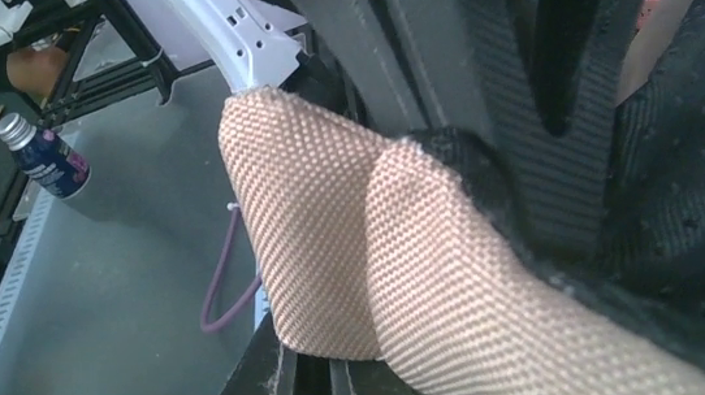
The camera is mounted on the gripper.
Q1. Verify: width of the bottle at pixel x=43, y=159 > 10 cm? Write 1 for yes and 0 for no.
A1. 0

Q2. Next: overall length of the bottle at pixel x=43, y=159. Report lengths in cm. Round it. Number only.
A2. 14

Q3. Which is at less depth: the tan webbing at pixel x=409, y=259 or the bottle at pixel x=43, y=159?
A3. tan webbing

